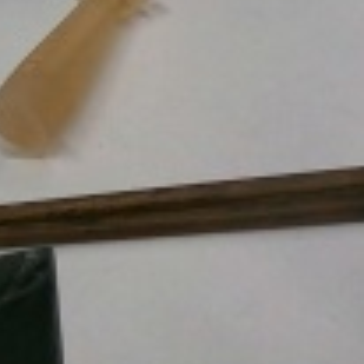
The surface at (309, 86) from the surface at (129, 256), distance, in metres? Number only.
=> 0.076
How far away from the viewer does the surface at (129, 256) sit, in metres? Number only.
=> 0.196
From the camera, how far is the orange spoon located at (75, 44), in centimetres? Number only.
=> 25.5
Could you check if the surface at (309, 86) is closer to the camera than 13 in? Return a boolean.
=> True
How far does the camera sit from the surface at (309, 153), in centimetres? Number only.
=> 20.7
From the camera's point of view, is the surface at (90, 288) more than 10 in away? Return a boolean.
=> False
